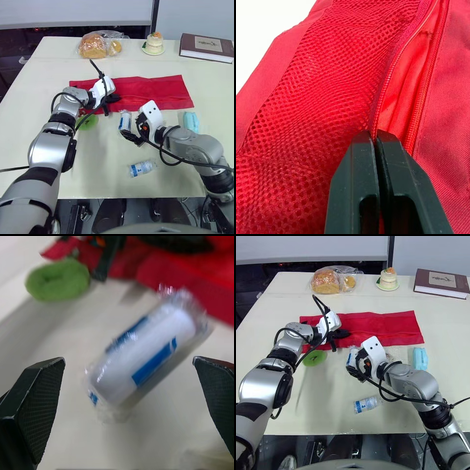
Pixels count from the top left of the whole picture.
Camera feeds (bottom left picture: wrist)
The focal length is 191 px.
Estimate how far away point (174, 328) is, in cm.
13.0
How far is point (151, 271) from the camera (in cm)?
18.4
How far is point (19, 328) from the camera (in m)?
0.198
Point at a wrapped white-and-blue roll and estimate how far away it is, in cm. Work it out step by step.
Position in the image: (146, 358)
Opposite edges: (122, 333), (165, 376)
Size in pixels = √((165 - 122)² + (376 - 333)²) = 61 px
True size ≈ 4.3 cm
Depth = focal length · true size / size in pixels = 191 · 4.3 / 61 = 13.5 cm
